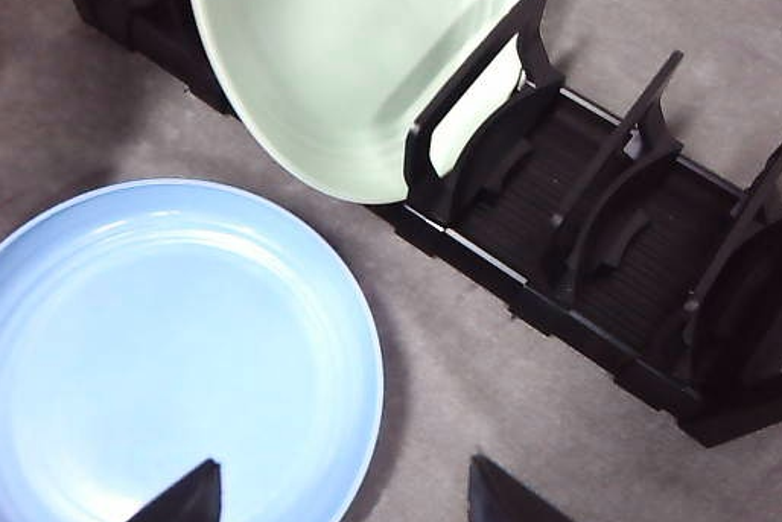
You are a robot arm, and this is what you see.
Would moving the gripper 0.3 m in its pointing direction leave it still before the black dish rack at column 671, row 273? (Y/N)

N

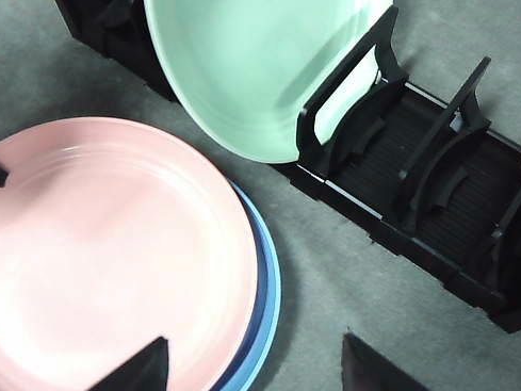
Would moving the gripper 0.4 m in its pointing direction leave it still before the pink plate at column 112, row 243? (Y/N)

N

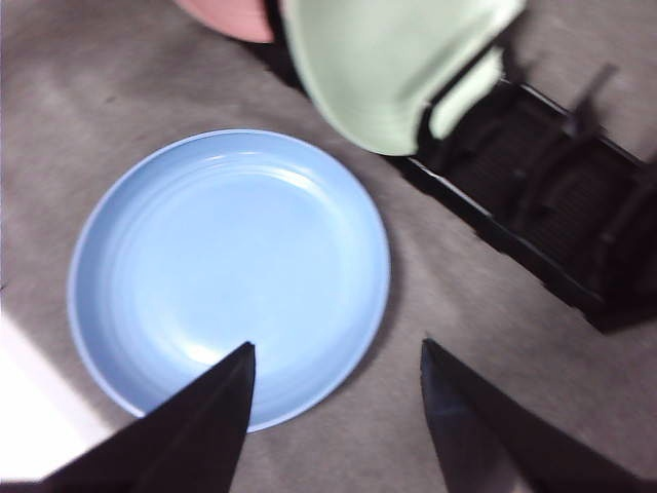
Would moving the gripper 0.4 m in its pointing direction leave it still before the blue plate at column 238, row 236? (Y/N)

N

